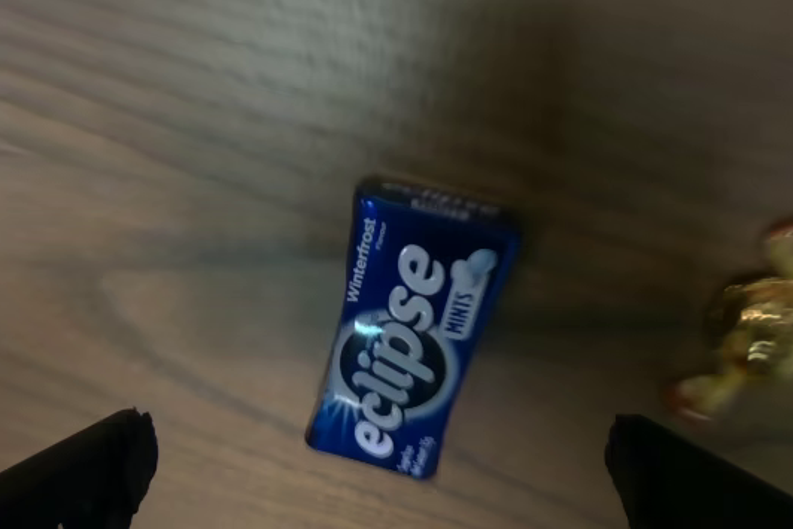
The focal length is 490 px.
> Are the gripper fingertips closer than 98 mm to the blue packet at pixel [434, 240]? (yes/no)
Yes
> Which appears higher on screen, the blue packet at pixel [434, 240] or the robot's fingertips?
The blue packet at pixel [434, 240]
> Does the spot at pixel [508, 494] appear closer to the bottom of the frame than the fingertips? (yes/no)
Yes
